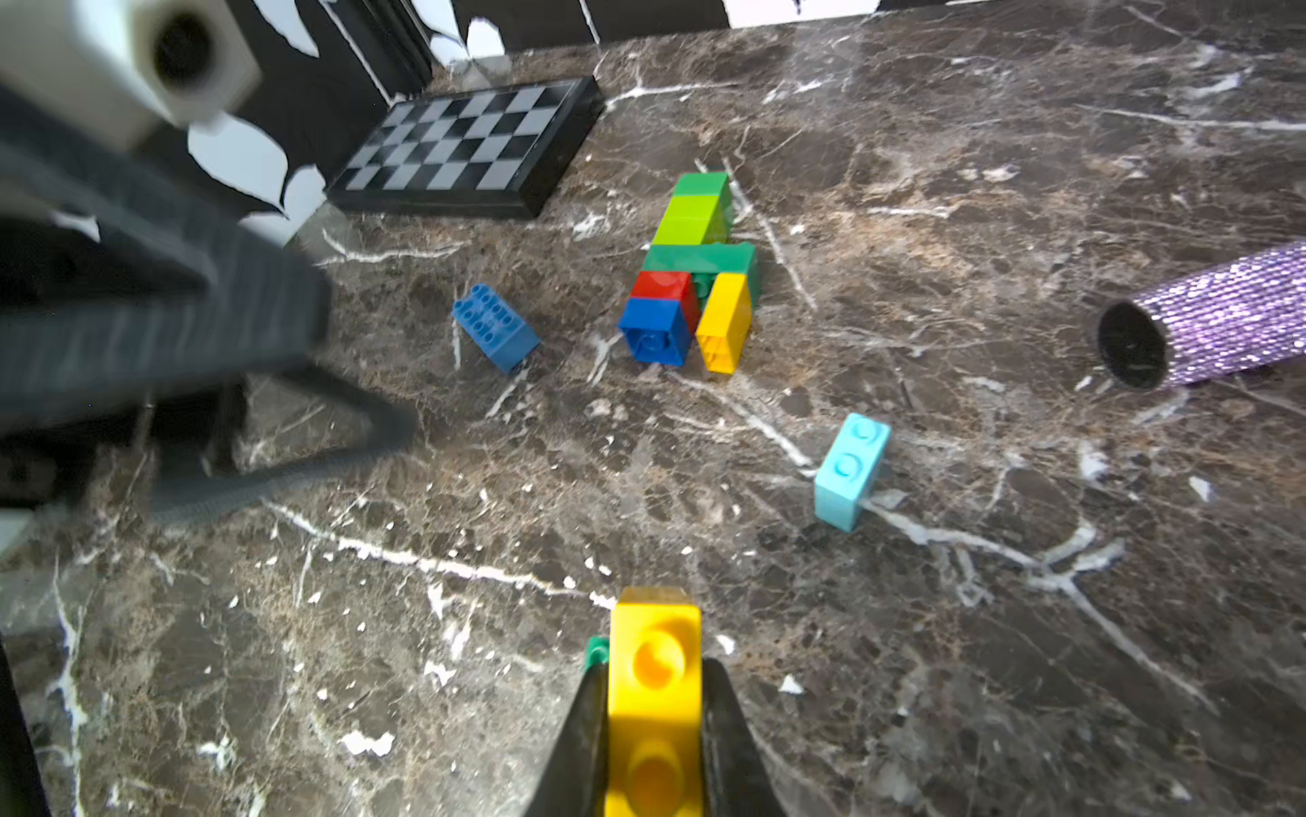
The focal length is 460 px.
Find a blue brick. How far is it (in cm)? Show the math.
Position in the image: (845, 478)
Endpoints: (826, 521), (871, 420)
Span in the image = sqrt((871 - 826)^2 + (521 - 420)^2) = 111 px
Real span ≈ 4.4 cm
Distance = focal length * real span / span in the image = 460 * 4.4 / 111 = 18.2 cm
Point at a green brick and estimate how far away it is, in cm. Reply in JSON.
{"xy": [705, 259], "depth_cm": 25.6}
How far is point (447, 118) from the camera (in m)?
0.462
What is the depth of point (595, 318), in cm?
30.8
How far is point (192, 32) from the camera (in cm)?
12.6
